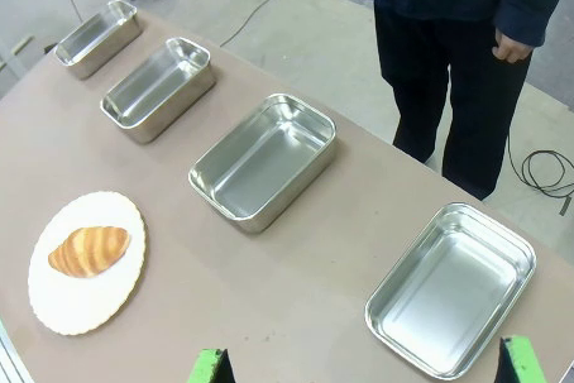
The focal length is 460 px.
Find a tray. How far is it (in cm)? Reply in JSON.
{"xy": [440, 305], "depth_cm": 52.4}
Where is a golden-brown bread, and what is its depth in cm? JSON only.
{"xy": [91, 250], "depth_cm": 56.3}
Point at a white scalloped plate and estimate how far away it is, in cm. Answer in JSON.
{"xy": [71, 305], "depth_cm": 56.1}
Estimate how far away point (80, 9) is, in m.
2.169
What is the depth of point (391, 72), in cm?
116.8
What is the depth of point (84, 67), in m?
0.736
